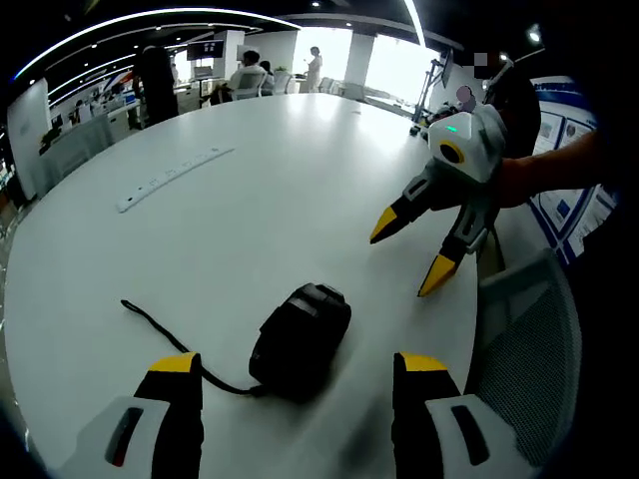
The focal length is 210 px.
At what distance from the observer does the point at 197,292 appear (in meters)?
0.212

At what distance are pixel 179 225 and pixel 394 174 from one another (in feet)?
1.494

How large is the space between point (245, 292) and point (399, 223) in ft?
0.637

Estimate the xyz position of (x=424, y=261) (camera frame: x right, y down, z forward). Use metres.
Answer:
(0.173, 0.013, 0.279)

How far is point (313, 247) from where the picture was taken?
0.271 m

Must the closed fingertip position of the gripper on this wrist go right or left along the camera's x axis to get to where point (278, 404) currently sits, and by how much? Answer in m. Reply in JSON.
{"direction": "left", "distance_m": 0.030}

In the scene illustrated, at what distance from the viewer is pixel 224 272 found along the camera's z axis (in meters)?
0.233

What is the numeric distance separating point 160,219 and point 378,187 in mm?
403

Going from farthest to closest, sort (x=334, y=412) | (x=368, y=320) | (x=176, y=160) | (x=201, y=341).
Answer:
(x=176, y=160) → (x=368, y=320) → (x=201, y=341) → (x=334, y=412)

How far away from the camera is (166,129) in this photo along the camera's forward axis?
57.1cm

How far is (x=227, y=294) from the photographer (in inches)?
8.52

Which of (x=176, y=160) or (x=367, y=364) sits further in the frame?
(x=176, y=160)

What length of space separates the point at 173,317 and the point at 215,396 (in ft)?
0.314

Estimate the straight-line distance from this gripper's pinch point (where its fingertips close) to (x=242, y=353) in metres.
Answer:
0.099

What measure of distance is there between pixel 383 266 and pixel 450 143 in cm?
17.3

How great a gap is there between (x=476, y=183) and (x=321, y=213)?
0.221 metres

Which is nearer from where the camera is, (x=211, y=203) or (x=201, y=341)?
(x=201, y=341)

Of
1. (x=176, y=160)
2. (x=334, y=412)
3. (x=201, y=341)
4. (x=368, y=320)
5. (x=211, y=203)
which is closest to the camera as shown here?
(x=334, y=412)

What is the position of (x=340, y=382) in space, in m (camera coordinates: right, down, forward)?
(0.031, 0.122, 0.171)

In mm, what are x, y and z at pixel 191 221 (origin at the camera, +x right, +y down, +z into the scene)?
(-174, -48, 279)

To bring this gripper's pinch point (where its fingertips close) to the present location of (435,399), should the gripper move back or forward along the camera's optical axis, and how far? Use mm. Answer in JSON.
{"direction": "back", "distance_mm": 60}

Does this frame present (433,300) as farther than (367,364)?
Yes

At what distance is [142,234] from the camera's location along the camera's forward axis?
0.253 metres

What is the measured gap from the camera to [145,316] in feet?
0.583

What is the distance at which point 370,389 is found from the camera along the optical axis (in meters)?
0.167

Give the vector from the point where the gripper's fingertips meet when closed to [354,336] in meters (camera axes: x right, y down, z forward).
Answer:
(0.045, 0.028, 0.087)

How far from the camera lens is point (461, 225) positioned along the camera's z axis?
0.564ft
